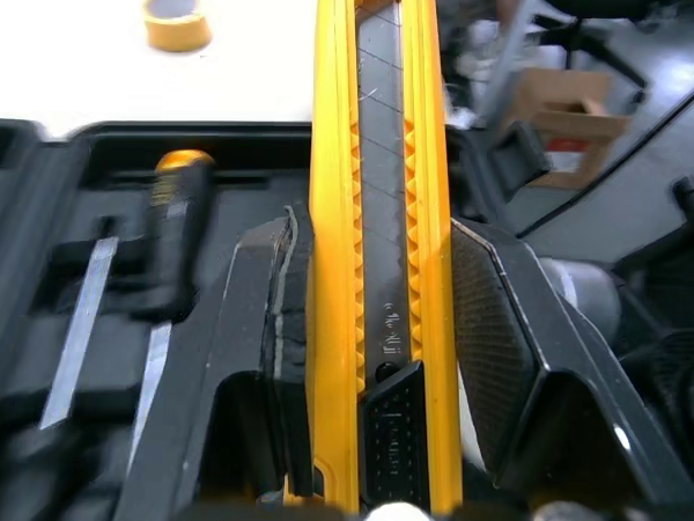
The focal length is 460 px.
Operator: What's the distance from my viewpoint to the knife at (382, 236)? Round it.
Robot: 0.09 meters
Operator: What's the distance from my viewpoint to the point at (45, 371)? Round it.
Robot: 0.15 meters
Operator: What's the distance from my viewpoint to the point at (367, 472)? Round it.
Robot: 0.08 meters
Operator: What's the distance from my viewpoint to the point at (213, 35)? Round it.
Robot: 0.31 meters
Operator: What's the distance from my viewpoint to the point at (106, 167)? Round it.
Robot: 0.21 meters
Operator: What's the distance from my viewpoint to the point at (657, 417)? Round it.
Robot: 0.24 meters
